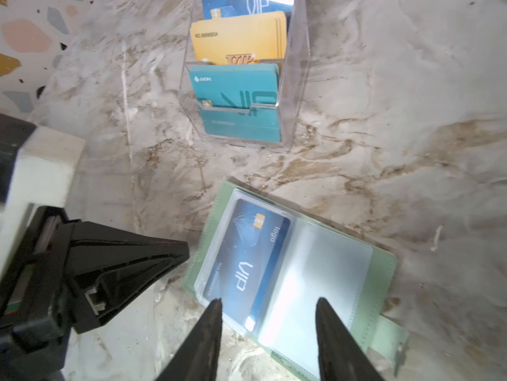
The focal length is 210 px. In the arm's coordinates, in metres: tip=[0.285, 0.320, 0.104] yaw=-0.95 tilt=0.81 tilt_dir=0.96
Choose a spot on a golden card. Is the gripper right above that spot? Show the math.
Golden card: pixel (247, 38)
Spot straight below the gripper: (300, 286)
Gap right in the picture ≈ -0.025 m
Gap up in the picture ≈ 0.182 m
Picture right, in the arm's axes = (cos(yaw), sin(yaw)) = (cos(-0.95), sin(-0.95)) = (0.582, -0.813)
Picture up, in the arm's axes = (-sin(yaw), cos(yaw)) = (0.813, 0.582)
Move = gap right × picture right + gap up × picture up = -0.025 × (0.582, -0.813) + 0.182 × (0.813, 0.582) = (0.133, 0.126) m
New position = tip + move = (0.285, 0.320) + (0.133, 0.126) = (0.418, 0.446) m
Length of the move = √(0.133² + 0.126²) = 0.183 m
Lined up (within 0.02 m)? 0.183 ≥ 0.02, so no
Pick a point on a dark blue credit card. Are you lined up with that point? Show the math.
Dark blue credit card: pixel (238, 282)
Spot straight below the gripper: (300, 286)
Gap right in the picture ≈ -0.050 m
Gap up in the picture ≈ 0.002 m
Picture right, in the arm's axes = (cos(yaw), sin(yaw)) = (cos(-0.95), sin(-0.95)) = (0.582, -0.813)
Picture up, in the arm's axes = (-sin(yaw), cos(yaw)) = (0.813, 0.582)
Move = gap right × picture right + gap up × picture up = -0.050 × (0.582, -0.813) + 0.002 × (0.813, 0.582) = (-0.027, 0.042) m
New position = tip + move = (0.285, 0.320) + (-0.027, 0.042) = (0.258, 0.362) m
Length of the move = √((-0.027)² + 0.042²) = 0.050 m
Lined up (within 0.02 m)? 0.050 ≥ 0.02, so no
